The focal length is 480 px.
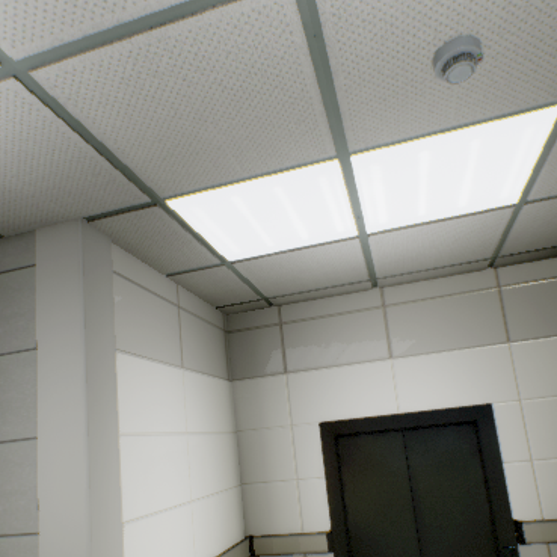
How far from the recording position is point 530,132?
2462 millimetres

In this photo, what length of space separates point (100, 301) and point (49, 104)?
3.71 ft

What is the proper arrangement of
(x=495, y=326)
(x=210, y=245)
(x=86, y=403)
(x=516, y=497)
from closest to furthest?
1. (x=86, y=403)
2. (x=210, y=245)
3. (x=516, y=497)
4. (x=495, y=326)

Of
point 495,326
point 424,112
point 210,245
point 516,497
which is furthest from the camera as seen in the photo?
point 495,326

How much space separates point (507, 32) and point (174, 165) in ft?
4.74

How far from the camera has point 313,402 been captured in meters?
4.42

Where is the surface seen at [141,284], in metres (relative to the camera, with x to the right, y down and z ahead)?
(-0.94, 0.06, 3.34)

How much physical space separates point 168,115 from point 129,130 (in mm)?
192

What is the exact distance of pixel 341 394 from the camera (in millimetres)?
4372

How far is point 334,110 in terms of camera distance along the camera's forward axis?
2183mm

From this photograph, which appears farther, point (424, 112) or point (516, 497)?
point (516, 497)

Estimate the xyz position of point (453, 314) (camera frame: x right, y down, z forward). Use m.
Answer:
(1.57, 0.35, 4.34)

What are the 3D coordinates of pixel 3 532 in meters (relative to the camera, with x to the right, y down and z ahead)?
(-1.45, 1.33, 2.35)

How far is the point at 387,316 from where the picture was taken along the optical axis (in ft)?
14.7

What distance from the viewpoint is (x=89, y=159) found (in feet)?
7.50

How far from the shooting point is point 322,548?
394cm

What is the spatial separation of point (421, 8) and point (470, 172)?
3.98ft

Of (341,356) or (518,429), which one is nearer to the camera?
(518,429)

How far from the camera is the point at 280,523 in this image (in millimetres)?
4146

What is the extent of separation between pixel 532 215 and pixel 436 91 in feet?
5.50

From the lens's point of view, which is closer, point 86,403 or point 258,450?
point 86,403

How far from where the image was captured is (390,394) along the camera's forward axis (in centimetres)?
426

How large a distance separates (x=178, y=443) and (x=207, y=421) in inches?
22.7
